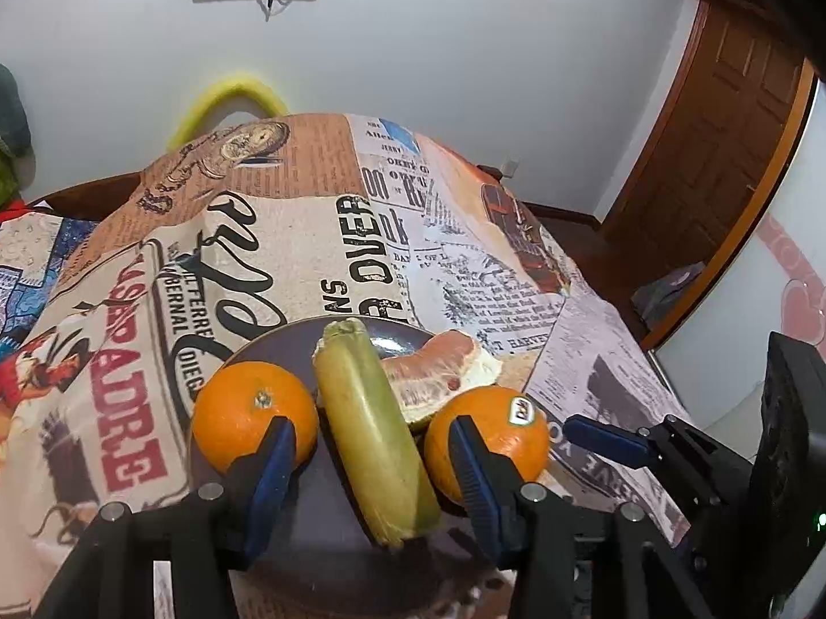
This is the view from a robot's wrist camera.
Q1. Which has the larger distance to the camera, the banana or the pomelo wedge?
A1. pomelo wedge

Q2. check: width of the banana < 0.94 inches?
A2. no

